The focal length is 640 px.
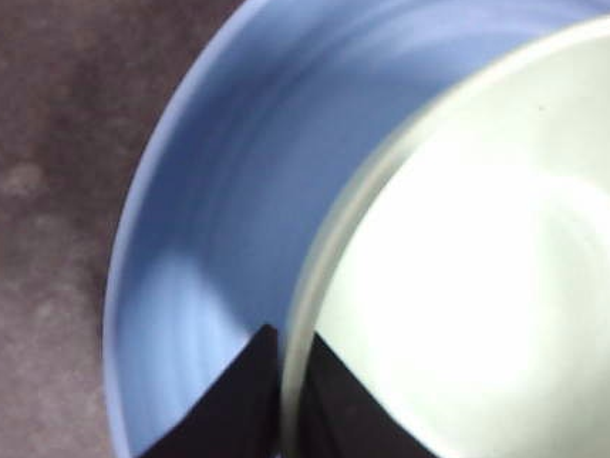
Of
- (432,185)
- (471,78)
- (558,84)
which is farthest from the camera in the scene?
(432,185)

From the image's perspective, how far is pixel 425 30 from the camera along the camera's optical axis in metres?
0.16

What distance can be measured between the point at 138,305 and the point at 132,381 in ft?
0.05

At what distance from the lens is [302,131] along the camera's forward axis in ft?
0.51

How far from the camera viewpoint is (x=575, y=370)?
6.64 inches

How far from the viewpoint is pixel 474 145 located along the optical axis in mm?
149

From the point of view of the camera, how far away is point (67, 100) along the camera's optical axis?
14.7 centimetres

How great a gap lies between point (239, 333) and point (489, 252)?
0.07 m

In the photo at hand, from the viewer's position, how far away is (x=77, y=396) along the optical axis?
0.16 meters

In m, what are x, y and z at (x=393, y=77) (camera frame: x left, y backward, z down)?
(-0.022, -0.160, -0.038)

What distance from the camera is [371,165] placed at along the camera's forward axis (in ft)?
0.33

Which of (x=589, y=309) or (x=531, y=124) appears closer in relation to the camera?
(x=531, y=124)

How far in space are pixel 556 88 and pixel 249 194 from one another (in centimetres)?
7.0

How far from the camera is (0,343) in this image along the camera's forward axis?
0.15m

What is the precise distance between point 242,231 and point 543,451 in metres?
0.09

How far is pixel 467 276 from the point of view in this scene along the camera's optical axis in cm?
16.3

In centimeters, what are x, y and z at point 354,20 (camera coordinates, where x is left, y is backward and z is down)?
(-1.2, -15.0, -4.9)

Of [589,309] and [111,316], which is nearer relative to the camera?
[111,316]

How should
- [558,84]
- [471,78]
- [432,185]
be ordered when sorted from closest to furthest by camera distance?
[471,78], [558,84], [432,185]

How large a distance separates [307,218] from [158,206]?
0.04m

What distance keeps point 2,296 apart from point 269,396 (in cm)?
8.4

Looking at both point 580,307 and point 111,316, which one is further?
point 580,307

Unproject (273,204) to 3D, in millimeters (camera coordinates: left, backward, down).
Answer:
(8, -156, -6)
